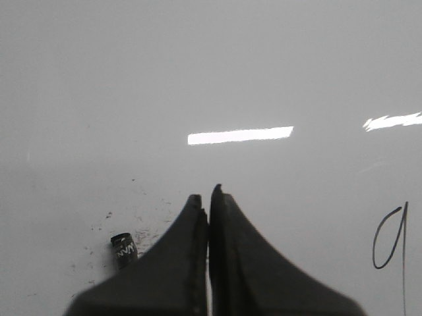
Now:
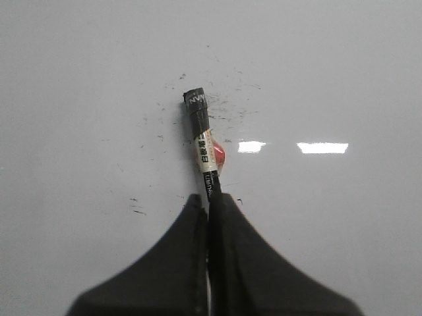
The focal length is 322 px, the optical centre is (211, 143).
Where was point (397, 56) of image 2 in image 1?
[314, 172]
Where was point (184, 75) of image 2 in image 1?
[110, 213]
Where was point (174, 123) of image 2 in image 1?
[105, 266]
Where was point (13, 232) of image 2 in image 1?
out of view
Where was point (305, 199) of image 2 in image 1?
out of view
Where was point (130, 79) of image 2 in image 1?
[52, 226]
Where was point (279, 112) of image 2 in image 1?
hidden
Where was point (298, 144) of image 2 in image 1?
hidden
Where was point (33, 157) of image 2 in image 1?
out of view
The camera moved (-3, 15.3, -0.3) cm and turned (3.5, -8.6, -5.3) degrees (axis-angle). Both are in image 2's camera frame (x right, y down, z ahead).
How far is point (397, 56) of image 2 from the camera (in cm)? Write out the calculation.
Match in image 1: (314, 172)
Lens distortion: small
Corrected for the turn = (314, 172) rotated by (-3.5, 8.6, 5.3) degrees = (367, 207)
Disparity in y = 207 - 56 = 151 px
Pixels from centre = 207 - 143 = 64 px
Depth = (focal length * move down - pixels from centre * move ahead) / disparity = (322 * 15.3 - 64 * (-0.3)) / 151 = (4926.6 - (-19.2)) / 151 = 4945.8 / 151 = 32.8 cm
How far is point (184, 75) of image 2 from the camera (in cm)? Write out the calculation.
Match in image 1: (110, 213)
Lens distortion: small
Corrected for the turn = (110, 213) rotated by (-3.5, 8.6, 5.3) degrees = (153, 224)
Disparity in y = 224 - 75 = 149 px
Pixels from centre = 224 - 143 = 81 px
Depth = (focal length * move down - pixels from centre * move ahead) / disparity = (322 * 15.3 - 81 * (-0.3)) / 149 = (4926.6 - (-24.3)) / 149 = 4950.9 / 149 = 33.2 cm
